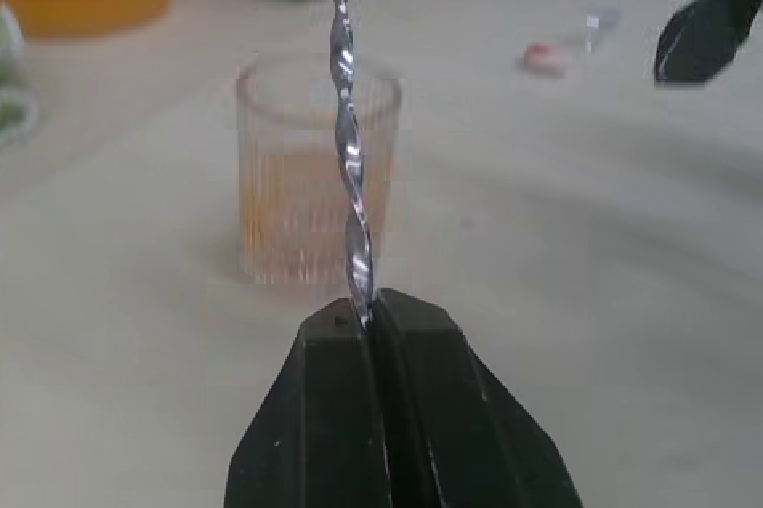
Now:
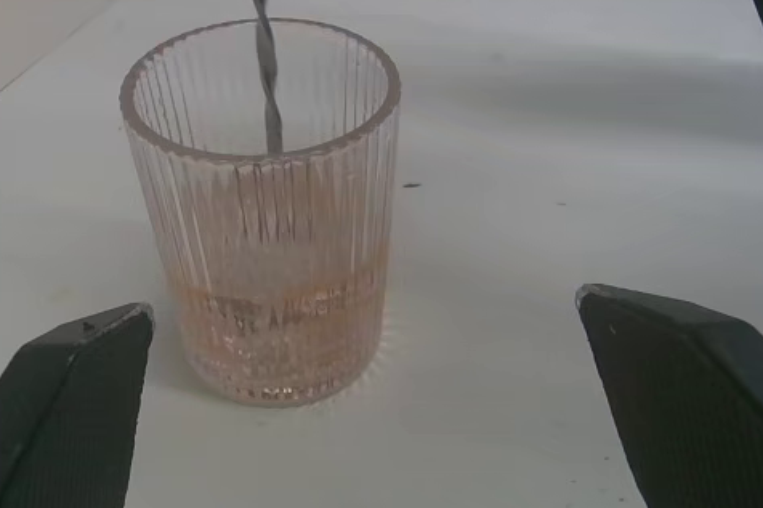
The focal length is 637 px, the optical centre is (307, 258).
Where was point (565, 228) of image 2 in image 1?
[580, 276]
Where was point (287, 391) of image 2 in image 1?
hidden
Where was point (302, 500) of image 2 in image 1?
hidden
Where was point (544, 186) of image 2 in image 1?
[573, 244]
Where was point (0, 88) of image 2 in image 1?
[174, 98]
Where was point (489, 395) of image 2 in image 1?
hidden
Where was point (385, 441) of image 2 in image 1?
hidden
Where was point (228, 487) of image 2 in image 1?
hidden
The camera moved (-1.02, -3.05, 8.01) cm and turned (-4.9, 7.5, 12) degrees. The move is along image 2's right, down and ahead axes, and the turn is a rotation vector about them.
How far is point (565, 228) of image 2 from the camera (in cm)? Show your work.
Same point in image 1: (580, 276)
Lens distortion: small
Corrected for the turn = (580, 276) rotated by (4.9, -7.5, -12) degrees = (480, 176)
Disparity in x = 480 - 565 = -85 px
Pixels from centre = 480 - 307 = 173 px
Depth = (focal length * move right - pixels from centre * move ahead) / disparity = (637 * (-1.02) - 173 * 8.01) / (-85) = (-649.74 - 1385.73) / (-85) = -2035.47 / (-85) = 23.9 cm
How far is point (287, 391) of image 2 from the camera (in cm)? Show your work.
Same point in image 1: hidden, so can't triangulate
Depth by eye: about 19.2 cm
